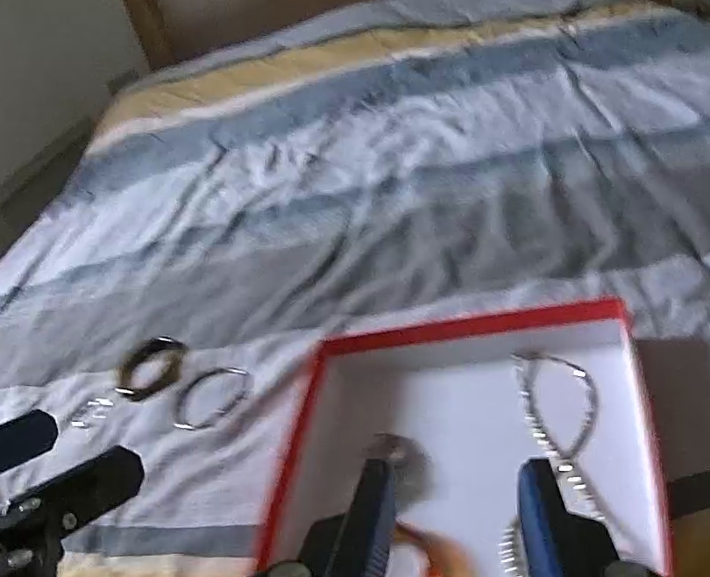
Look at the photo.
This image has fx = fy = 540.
1. In this picture, how far from the camera is the spot at column 418, row 104?
about 86.1 cm
2. Tell me whether the spot at column 367, row 145 is closer to the camera than the spot at column 410, row 30. Answer yes or no.
yes
3. What's nearer the camera in this picture, the spot at column 405, row 24 or the spot at column 662, row 380?
the spot at column 662, row 380
4. Depth estimate for the spot at column 96, row 160, please.
about 137.3 cm
5. Camera-to-spot at column 446, row 473 range?
about 29.6 cm
6. What's the length of the vector from the spot at column 96, row 160 to the spot at column 410, row 30?
about 92.4 cm
